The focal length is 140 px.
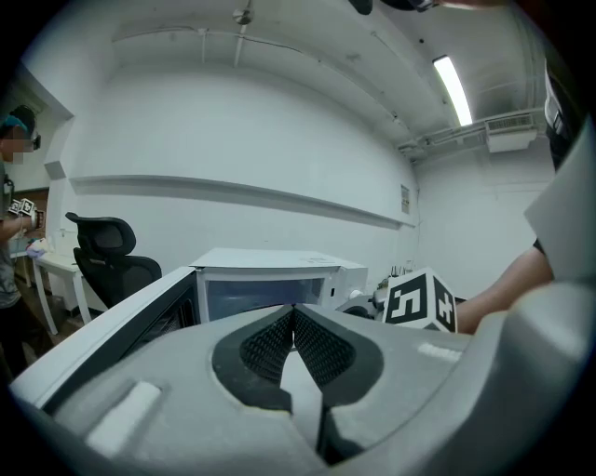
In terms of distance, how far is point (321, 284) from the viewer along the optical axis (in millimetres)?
359

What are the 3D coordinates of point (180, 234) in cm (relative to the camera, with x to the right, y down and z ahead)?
(-104.3, -0.6, 106.7)

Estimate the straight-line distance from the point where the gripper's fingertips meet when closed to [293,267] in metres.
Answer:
0.205

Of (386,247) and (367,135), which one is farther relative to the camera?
(386,247)

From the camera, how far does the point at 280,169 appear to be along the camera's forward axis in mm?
1295

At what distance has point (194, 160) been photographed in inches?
37.98

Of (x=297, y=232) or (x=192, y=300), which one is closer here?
(x=192, y=300)

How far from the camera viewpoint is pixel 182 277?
0.178 m

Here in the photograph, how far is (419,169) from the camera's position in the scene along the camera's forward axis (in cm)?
255.4

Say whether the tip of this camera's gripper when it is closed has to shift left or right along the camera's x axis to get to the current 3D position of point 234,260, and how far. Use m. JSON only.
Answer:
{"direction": "left", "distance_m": 0.158}

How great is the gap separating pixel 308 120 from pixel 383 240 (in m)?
2.207

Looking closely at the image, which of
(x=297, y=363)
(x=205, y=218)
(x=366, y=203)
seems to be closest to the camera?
(x=297, y=363)

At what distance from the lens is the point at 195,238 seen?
3.701 feet

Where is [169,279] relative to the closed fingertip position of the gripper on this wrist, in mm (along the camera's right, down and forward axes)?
(-189, 10, 49)

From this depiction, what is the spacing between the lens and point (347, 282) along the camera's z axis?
339mm

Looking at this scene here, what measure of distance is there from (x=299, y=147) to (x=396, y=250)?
2606 mm

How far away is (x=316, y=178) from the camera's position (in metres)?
1.463

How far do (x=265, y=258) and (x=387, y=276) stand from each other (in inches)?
113.82

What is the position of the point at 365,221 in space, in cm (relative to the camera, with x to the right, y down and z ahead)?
(108.3, -21.4, 204.4)

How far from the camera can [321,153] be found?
1.488 meters

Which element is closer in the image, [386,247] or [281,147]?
[281,147]

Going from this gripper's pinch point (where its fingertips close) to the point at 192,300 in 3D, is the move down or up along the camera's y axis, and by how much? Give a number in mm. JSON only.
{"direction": "down", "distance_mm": 65}

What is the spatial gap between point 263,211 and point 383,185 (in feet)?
6.388

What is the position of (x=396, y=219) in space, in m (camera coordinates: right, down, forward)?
(1.806, -0.281, 2.208)

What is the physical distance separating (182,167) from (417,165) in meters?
4.384

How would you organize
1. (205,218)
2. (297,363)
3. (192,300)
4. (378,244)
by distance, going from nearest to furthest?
(192,300)
(297,363)
(205,218)
(378,244)

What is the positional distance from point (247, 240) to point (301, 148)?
1128 mm
